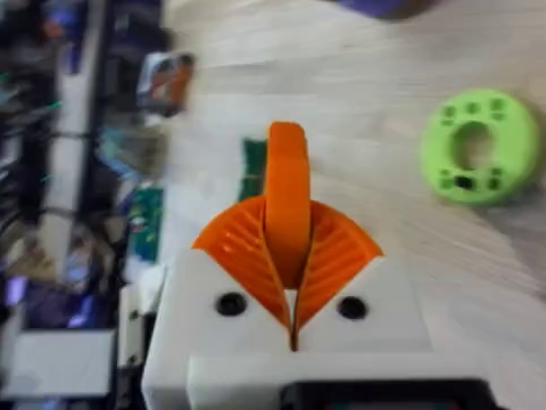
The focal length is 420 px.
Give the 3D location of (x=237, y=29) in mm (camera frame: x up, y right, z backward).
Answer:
(289, -59, -681)

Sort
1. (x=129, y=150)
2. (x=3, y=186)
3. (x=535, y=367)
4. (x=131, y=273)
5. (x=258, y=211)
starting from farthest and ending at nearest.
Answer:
1. (x=3, y=186)
2. (x=131, y=273)
3. (x=129, y=150)
4. (x=535, y=367)
5. (x=258, y=211)

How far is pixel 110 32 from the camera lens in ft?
7.15

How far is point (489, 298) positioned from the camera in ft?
1.01

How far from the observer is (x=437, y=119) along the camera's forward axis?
0.34 m

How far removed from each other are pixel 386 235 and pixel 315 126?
16.9 cm

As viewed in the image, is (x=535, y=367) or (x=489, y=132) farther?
(x=489, y=132)

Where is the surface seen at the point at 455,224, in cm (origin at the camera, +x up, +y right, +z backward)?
(-1.6, 15.0, -33.6)

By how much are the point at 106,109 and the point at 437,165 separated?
7.285 feet

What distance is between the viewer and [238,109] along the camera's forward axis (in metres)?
0.65

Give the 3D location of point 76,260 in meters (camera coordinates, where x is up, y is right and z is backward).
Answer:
(-0.248, -0.881, -1.901)

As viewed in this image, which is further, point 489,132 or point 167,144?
point 167,144

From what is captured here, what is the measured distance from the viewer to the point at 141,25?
86.5 centimetres

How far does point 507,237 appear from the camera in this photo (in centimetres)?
30.1

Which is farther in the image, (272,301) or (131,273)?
(131,273)

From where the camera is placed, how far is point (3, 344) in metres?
0.38

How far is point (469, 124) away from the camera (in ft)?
1.04

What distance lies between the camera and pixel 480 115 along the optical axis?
0.31 metres

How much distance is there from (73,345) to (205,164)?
0.40 m

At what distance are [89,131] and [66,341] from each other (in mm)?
2064

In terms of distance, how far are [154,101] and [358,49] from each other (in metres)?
0.54

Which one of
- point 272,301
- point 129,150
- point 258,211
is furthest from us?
point 129,150

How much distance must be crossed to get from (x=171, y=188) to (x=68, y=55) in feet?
6.81
